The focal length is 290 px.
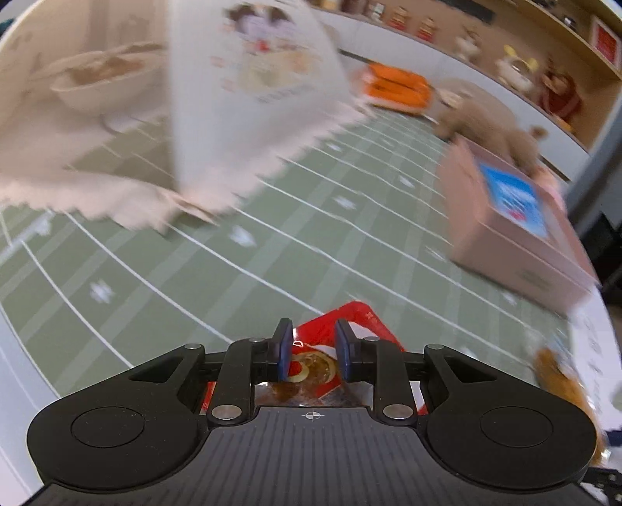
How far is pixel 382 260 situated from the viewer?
0.237 meters

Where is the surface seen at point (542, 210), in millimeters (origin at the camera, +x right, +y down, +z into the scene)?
(374, -77, 357)

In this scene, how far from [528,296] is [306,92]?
0.367 metres

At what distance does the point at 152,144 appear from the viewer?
264mm

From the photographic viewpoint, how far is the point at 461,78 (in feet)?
2.986

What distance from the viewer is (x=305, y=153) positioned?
31.7 centimetres

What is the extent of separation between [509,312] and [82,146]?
501 mm

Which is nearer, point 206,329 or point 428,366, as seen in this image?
point 428,366

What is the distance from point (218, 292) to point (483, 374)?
15.6cm

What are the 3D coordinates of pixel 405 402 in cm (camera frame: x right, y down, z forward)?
(2.4, 3.6, 6.4)

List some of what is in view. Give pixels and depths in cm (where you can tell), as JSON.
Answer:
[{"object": "pink box", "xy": [512, 233], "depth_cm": 21.8}, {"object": "red snack packet", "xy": [357, 313]}, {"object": "tent-like food cover", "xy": [248, 97], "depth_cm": 25.9}]

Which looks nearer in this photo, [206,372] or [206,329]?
[206,372]

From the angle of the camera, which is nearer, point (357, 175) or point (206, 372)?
point (206, 372)

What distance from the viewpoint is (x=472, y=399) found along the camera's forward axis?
5.9 cm

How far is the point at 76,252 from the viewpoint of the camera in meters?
0.165

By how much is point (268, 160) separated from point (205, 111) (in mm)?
88

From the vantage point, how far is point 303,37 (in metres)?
0.321

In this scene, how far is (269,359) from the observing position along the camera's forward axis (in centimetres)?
9.5
